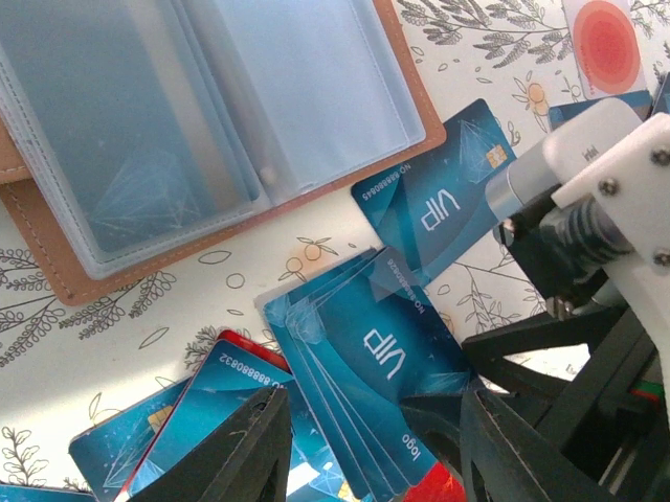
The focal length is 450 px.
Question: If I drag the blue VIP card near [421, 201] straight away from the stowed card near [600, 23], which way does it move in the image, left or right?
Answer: Left.

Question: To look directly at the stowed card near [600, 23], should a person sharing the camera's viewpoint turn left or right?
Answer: Right.

